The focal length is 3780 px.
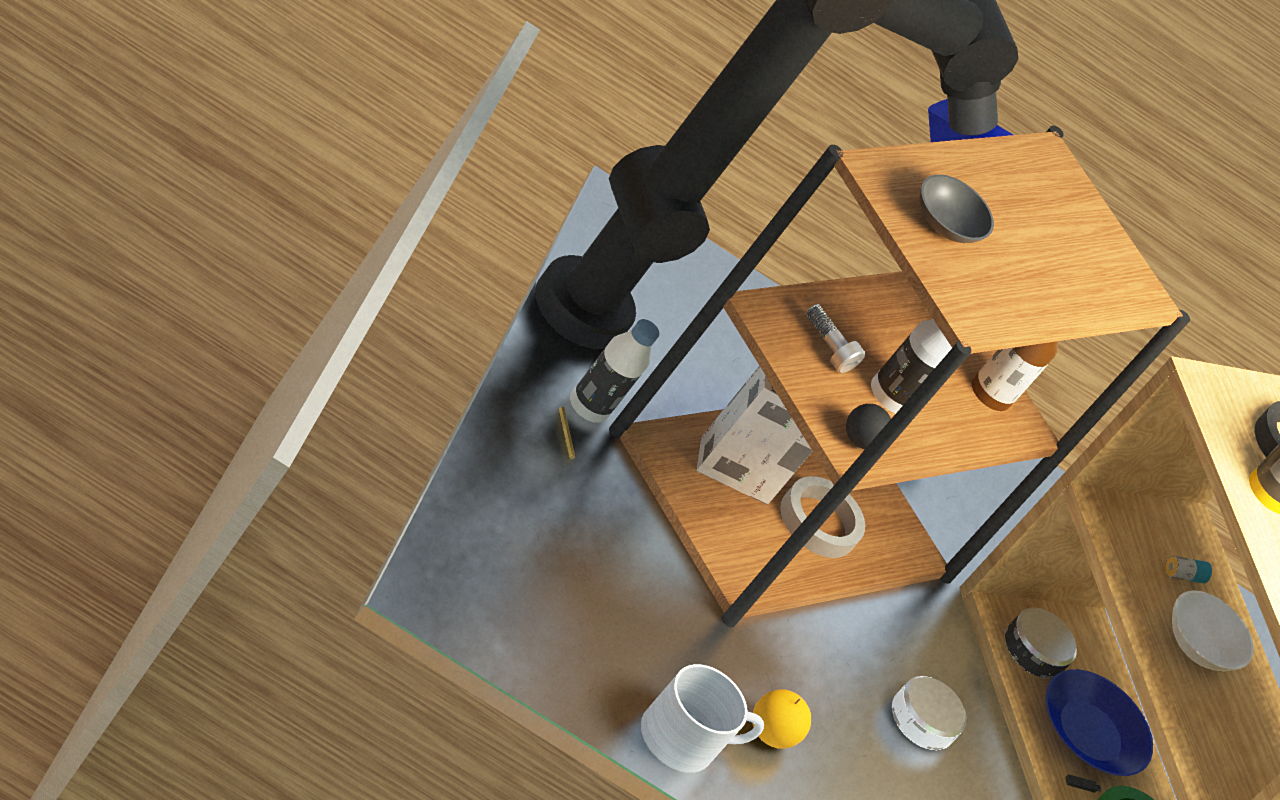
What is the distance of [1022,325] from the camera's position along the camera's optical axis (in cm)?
408.8

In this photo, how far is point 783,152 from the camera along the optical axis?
6084 millimetres

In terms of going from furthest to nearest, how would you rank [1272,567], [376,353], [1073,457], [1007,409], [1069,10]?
[1069,10] > [1073,457] > [376,353] > [1007,409] > [1272,567]

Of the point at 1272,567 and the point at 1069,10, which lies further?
the point at 1069,10

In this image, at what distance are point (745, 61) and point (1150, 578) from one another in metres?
0.765

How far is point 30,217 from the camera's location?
5.132m

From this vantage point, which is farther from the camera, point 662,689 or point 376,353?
point 376,353

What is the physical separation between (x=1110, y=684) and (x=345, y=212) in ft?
4.882

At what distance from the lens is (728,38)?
6209 mm

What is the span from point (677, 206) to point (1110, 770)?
2.744 feet

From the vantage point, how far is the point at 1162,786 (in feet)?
14.752

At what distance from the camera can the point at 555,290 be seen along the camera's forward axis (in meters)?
4.492

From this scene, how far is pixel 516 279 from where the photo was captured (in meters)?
5.555

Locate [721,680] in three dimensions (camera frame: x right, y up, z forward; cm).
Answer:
(9.0, -30.9, 415.6)

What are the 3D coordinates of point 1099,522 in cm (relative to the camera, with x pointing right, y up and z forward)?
(53.4, -14.2, 439.3)

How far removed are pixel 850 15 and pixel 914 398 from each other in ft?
1.433

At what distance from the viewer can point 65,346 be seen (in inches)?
197.27
